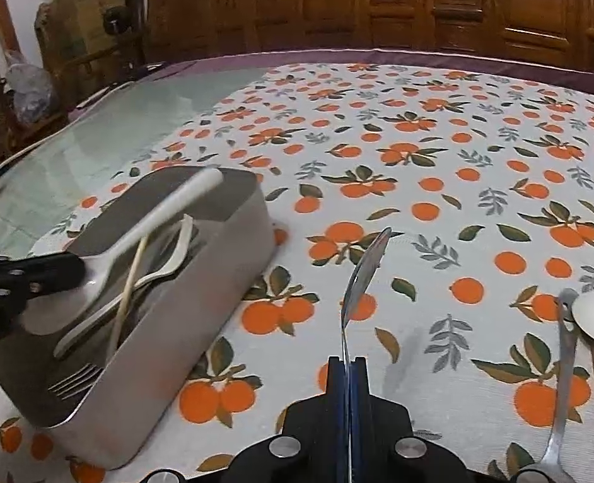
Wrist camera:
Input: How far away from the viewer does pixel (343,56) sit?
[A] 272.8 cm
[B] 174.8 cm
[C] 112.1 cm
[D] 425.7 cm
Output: C
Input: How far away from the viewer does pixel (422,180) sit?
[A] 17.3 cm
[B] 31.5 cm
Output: B
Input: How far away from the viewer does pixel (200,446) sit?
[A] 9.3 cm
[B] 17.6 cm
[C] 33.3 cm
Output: B
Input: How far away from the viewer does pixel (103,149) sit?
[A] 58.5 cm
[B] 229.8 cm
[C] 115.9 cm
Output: A
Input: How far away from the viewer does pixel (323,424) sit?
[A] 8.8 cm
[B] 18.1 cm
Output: A
